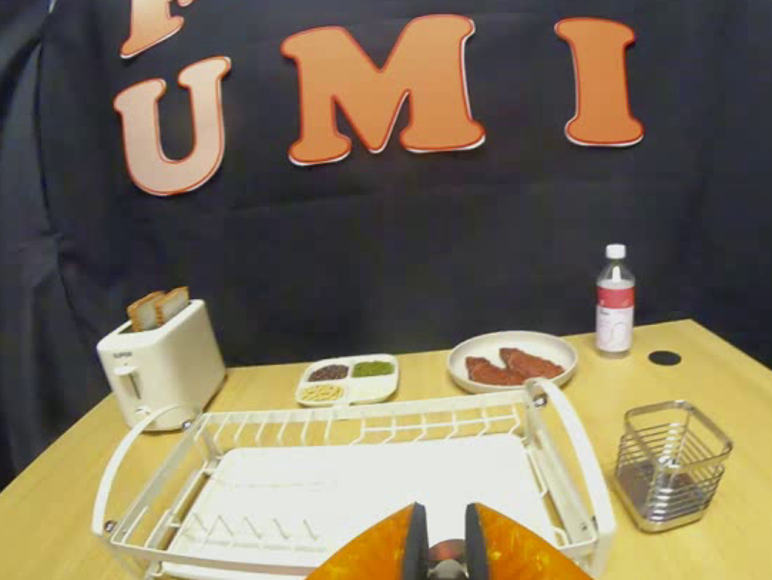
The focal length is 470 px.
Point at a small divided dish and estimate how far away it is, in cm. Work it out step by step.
Location: (348, 378)
Opposite edges: (297, 384), (398, 377)
Apparent size = sqrt((398 - 297)**2 + (384 - 377)**2) = 101 px
Physical size ~ 15.4 cm
Depth = focal length * physical size / apparent size = 470 * 15.4 / 101 = 71.7 cm
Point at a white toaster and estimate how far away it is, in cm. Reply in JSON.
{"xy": [161, 359], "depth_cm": 53.2}
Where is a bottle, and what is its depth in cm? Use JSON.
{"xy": [614, 301], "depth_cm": 64.5}
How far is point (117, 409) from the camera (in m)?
0.632
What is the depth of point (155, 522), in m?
0.370
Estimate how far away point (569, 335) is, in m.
0.866
